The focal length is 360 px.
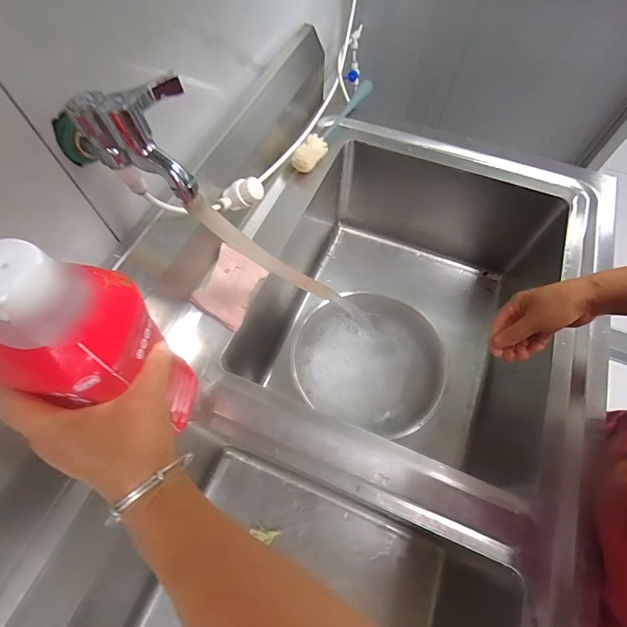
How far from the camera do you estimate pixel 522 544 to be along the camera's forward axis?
0.377 m

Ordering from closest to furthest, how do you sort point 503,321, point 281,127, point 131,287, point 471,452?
point 131,287
point 503,321
point 471,452
point 281,127

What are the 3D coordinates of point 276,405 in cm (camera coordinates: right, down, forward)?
(-4.6, 11.5, 44.5)

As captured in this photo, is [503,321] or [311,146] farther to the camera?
[311,146]

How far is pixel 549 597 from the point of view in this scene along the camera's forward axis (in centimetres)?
35.3

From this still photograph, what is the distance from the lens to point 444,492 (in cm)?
40.0

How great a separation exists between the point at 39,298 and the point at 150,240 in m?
0.260

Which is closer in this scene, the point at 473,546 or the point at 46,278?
the point at 46,278

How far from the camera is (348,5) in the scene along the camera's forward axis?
0.753 metres

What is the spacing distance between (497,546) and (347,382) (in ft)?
1.104

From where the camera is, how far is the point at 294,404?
0.448 m

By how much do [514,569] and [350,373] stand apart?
0.367m

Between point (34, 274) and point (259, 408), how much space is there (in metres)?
0.308

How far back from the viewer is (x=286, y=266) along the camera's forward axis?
16.55 inches

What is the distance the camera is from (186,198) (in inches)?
12.09

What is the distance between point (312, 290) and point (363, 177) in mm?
412

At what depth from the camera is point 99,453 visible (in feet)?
0.757

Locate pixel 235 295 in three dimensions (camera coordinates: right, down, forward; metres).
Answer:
(-0.112, -0.026, 0.510)

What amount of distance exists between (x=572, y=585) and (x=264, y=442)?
0.345 meters

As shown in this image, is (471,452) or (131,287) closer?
(131,287)

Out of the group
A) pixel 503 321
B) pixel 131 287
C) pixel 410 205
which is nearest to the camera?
pixel 131 287

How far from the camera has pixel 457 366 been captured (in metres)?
0.743

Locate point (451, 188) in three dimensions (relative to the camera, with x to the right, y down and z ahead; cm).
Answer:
(27.9, -25.3, 71.9)
